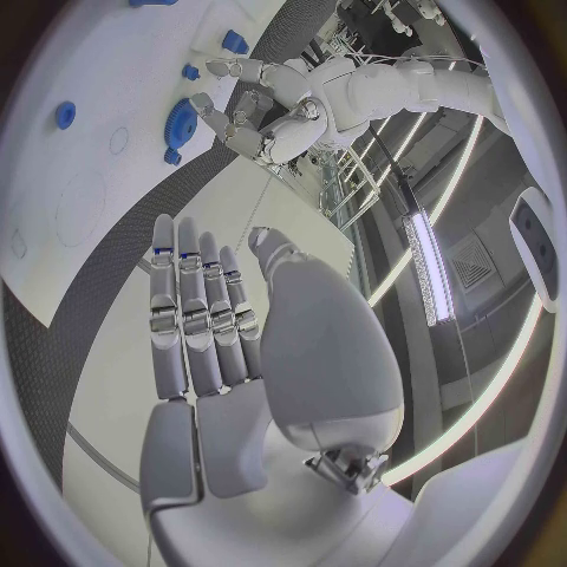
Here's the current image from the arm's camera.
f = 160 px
Input: Can you tell me which is farther away, the spot at (175, 154) or the gear at pixel (180, 122)? Format: JSON
Output: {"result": "spot at (175, 154)"}
Input: Could you estimate how far the spot at (261, 177) is from the camera, in centimeters? A rough figure will do. Format: JSON
Output: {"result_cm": 96}
Input: Is the spot at (256, 119) at less than 22 cm from the camera? Format: JSON
Output: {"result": false}
